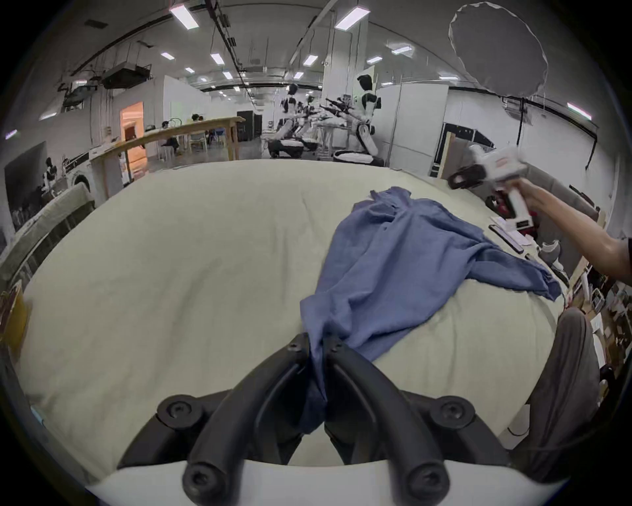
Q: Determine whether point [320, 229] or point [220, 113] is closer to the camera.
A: Point [320, 229]
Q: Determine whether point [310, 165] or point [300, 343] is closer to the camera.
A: Point [300, 343]
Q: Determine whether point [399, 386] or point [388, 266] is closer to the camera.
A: Point [399, 386]
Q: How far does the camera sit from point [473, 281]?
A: 236 mm
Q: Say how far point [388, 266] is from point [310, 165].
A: 739 mm
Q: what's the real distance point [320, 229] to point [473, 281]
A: 279 mm
